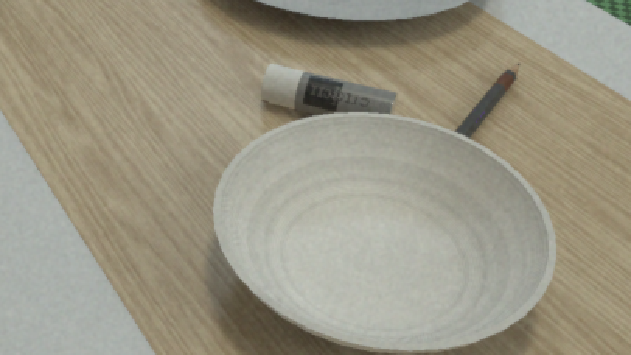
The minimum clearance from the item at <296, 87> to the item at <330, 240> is 1 in.
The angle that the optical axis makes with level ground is 40 deg.
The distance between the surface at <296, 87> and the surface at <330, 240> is 4 in.
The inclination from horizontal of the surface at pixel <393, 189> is 29 deg.
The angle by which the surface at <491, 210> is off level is 45 deg.
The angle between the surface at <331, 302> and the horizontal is 1 deg.
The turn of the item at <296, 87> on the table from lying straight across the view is 17 deg.
